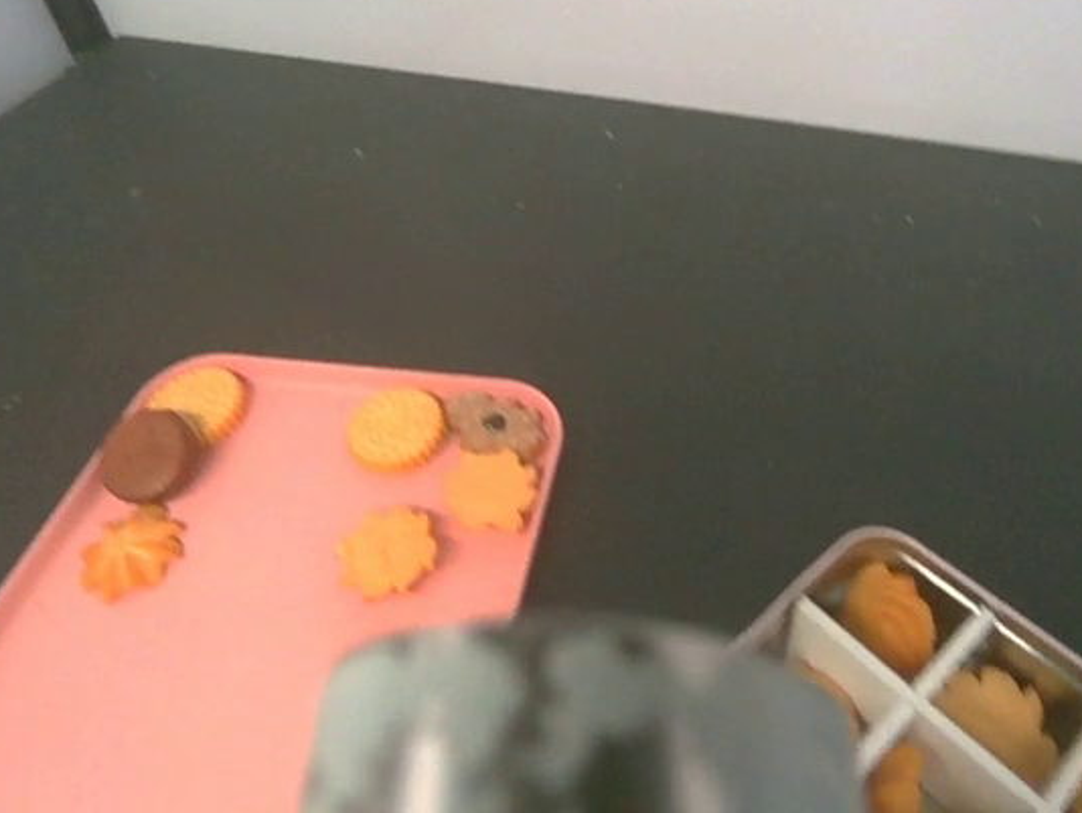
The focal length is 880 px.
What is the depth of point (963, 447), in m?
0.40
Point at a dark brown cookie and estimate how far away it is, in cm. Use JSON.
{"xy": [155, 447], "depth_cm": 40.0}
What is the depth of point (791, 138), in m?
0.59
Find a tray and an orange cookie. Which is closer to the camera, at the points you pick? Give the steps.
Tray: at (102, 706), depth ~ 33.8 cm
Orange cookie: at (400, 418), depth ~ 41.8 cm
Comparison: 33.8 < 41.8
Closer to the camera: tray
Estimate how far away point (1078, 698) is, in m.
0.28
